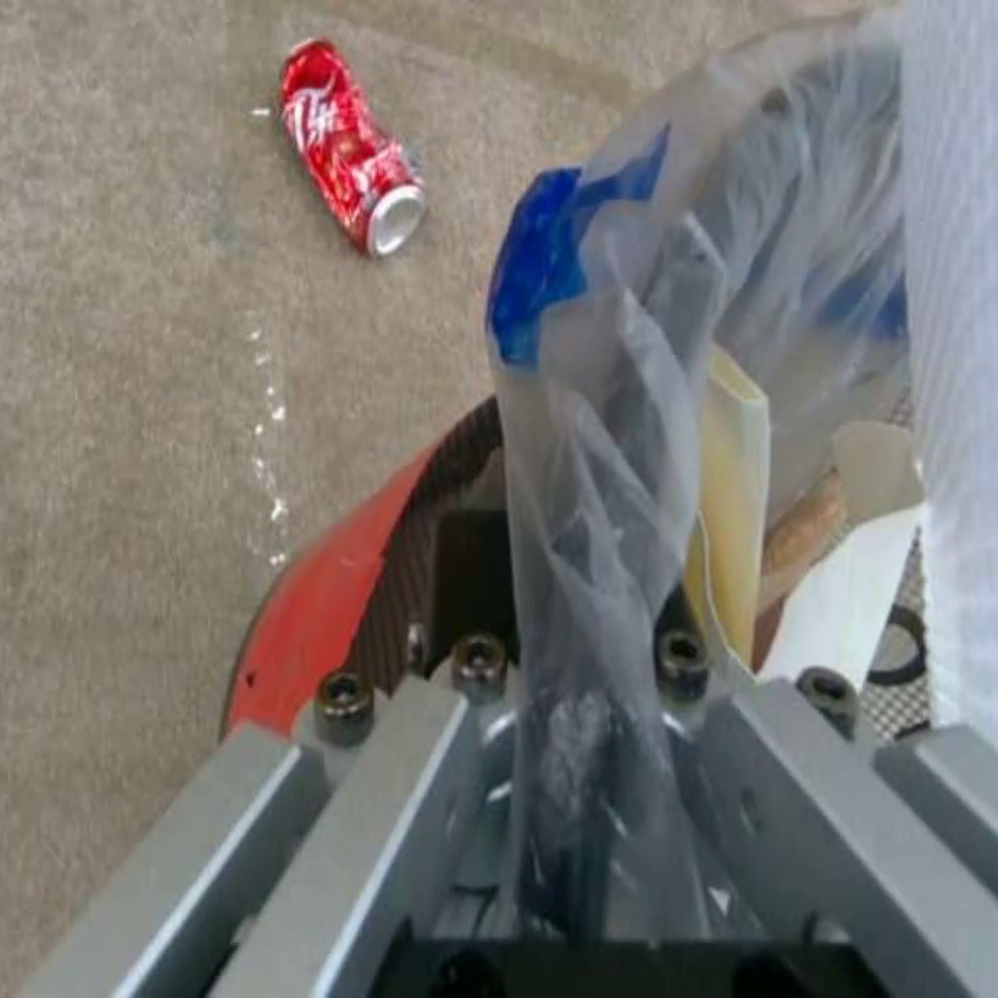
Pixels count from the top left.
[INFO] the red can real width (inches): 2.4
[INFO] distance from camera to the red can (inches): 20.7
